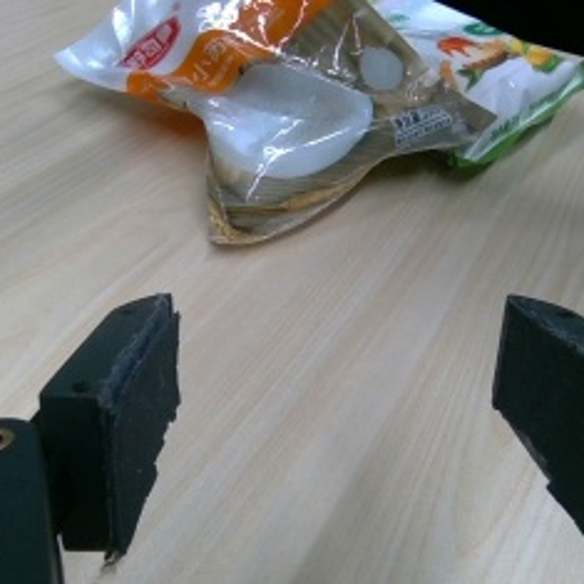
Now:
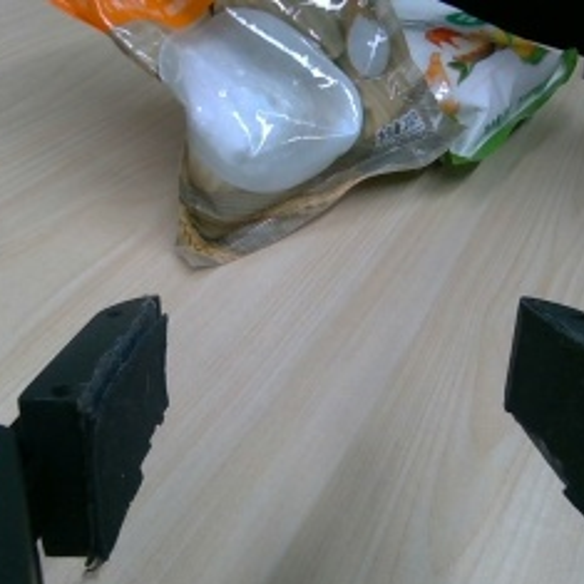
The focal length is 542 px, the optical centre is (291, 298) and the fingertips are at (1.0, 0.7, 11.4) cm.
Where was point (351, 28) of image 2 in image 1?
[363, 58]
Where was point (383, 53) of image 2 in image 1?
[397, 72]
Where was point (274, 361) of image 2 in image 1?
[302, 357]
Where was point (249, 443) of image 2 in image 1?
[281, 435]
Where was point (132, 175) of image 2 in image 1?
[161, 186]
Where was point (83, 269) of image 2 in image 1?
[119, 275]
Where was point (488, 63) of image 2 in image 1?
[498, 71]
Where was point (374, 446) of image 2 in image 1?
[399, 437]
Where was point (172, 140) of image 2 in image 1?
[198, 152]
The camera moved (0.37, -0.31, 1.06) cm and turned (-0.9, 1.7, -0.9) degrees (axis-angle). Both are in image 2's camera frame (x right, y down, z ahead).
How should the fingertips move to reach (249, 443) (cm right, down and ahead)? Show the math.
Same point in image 1: (281, 435)
Lens distortion: small
Without the rotation = (281, 435) rotated by (0.9, -1.7, 0.9) degrees = (263, 426)
Shift in y = 426 − 443 = -17 px
Pixels from centre = 426 − 298 = 128 px
Depth = (focal length × move down − pixels from centre × move ahead) ÷ shift = (542 × (-0.31) − 128 × 1.06) ÷ (-17) = (-168.02 − 135.68) ÷ (-17) = -303.7 ÷ (-17) = 17.9 cm
Right of the camera = (x − centre x) × depth ÷ focal length = (249 − 291) × 17.9 ÷ 542 = -1.4 cm
Down from the camera = (y − centre y) × depth ÷ focal length = (443 − 298) × 17.9 ÷ 542 = 4.8 cm
From the fingertips = (right, down, depth) − fingertips = (-1.4, 4.8, 17.9) − (1.0, 0.7, 11.4) = (-2.4, 4.1, 6.5) cm
Between the fingers? no
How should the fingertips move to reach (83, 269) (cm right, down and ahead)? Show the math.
Same point in image 1: (119, 275)
Lens distortion: small
Without the rotation = (119, 275) rotated by (0.9, -1.7, 0.9) degrees = (101, 263)
Shift in x = 101 − 83 = 18 px
Pixels from centre = 101 − 291 = -190 px
Depth = (focal length × move right − pixels from centre × move ahead) ÷ shift = (542 × 0.37 − (-190) × 1.06) ÷ 18 = (200.54 − (-201.4)) ÷ 18 = 401.94 ÷ 18 = 22.3 cm
Right of the camera = (x − centre x) × depth ÷ focal length = (83 − 291) × 22.3 ÷ 542 = -8.6 cm
Down from the camera = (y − centre y) × depth ÷ focal length = (269 − 298) × 22.3 ÷ 542 = -1.2 cm
From the fingertips = (right, down, depth) − fingertips = (-8.6, -1.2, 22.3) − (1.0, 0.7, 11.4) = (-9.6, -1.9, 10.9) cm
Between the fingers? no
